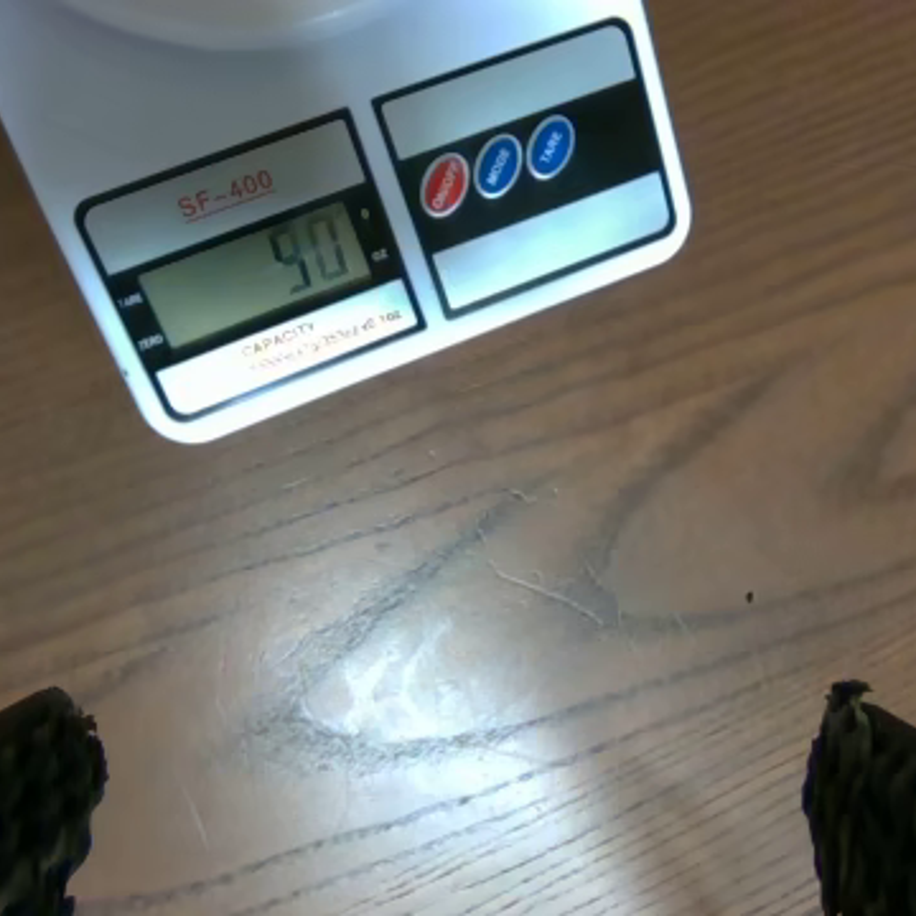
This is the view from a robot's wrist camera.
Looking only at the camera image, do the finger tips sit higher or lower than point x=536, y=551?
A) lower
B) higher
A
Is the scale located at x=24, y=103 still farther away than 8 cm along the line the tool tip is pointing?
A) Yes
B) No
A
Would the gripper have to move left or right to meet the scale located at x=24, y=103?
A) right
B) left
B
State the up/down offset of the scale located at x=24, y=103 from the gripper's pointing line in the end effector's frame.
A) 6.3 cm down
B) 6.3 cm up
B
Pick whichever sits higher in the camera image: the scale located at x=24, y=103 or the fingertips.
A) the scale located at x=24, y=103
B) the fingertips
A
